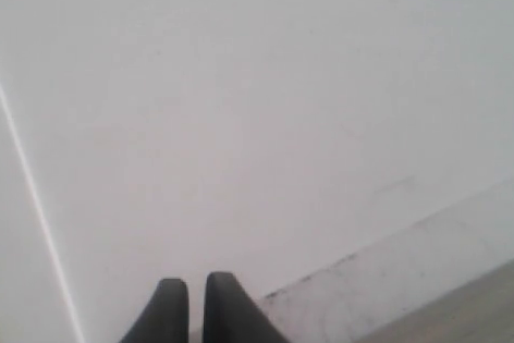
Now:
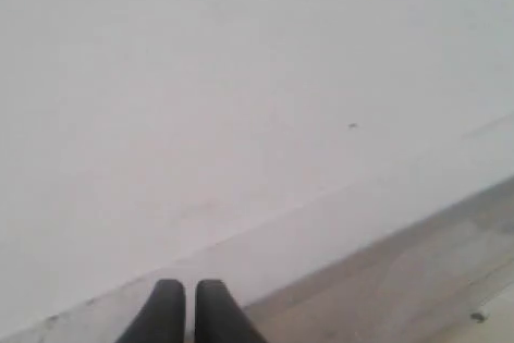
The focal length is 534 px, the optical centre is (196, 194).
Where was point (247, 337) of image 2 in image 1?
on the gripper
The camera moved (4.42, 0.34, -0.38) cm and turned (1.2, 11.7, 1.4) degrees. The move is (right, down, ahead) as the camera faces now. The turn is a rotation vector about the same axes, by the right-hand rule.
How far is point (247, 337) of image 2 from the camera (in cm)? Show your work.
Same point in image 1: it moves with the camera, so can't triangulate
Depth ≈ 9.0 cm
